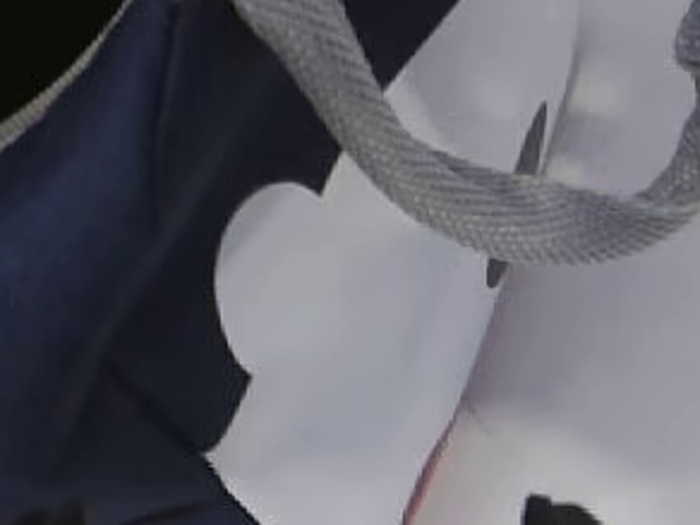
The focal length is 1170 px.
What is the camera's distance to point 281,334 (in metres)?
0.22

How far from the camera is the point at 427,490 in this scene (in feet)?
1.10

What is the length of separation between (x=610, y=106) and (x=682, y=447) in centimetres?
11.9

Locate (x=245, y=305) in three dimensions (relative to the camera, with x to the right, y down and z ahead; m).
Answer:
(-0.018, 0.007, 0.202)

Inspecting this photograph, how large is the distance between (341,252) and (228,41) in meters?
0.07

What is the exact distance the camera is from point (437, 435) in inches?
11.83

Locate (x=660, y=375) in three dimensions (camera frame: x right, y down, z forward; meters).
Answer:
(0.089, 0.033, 0.342)

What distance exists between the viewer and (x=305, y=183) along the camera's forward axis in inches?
8.11

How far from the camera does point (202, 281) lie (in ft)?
0.62

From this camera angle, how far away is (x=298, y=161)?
7.92 inches

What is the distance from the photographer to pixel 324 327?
23.0 cm

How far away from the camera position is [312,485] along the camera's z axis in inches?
9.74

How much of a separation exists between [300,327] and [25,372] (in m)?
0.07

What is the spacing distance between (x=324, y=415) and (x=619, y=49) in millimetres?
212

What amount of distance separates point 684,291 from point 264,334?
0.18 m

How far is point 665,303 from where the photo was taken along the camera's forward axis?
0.35 metres

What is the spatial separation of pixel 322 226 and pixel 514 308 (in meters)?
0.16

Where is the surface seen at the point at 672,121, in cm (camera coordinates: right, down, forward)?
(10.3, -4.5, 38.5)
